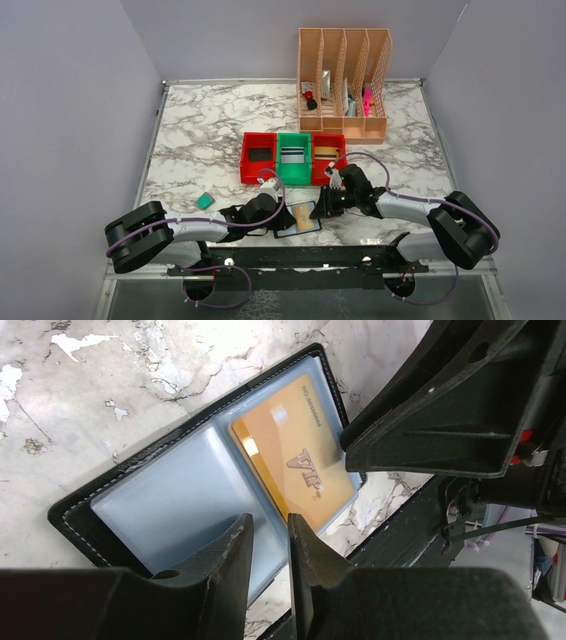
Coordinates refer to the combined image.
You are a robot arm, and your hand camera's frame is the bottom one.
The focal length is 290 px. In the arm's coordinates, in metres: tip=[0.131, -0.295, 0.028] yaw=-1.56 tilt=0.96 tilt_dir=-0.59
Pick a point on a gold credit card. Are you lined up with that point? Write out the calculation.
Gold credit card: at (294, 453)
Going straight down, the gripper lands at: (259, 516)
Offset right in the picture: about 0.020 m
Offset up in the picture: about 0.033 m
Picture right, in the arm's axes = (cos(yaw), sin(yaw)) = (cos(-1.56), sin(-1.56)) = (0.011, -1.000)
Picture up, in the arm's axes = (-sin(yaw), cos(yaw)) = (1.000, 0.011)
Move = offset right * picture right + offset up * picture up = 0.020 * (0.011, -1.000) + 0.033 * (1.000, 0.011) = (0.033, -0.020) m
Goal = tip + move = (0.131, -0.295) + (0.033, -0.020) = (0.164, -0.315) m
Length of the move = sqrt(0.033^2 + (-0.020)^2) = 0.039 m
Lined up (within 0.02 m)? 0.039 >= 0.02, so no
